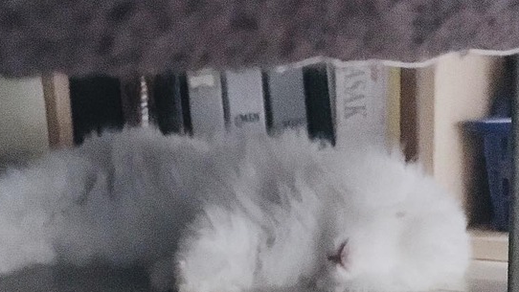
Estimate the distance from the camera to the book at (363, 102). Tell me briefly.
1158 millimeters from the camera.
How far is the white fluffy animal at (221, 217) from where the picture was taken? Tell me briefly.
The depth is 956 millimeters.
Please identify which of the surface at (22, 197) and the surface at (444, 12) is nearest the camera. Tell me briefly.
Closer: the surface at (444, 12)
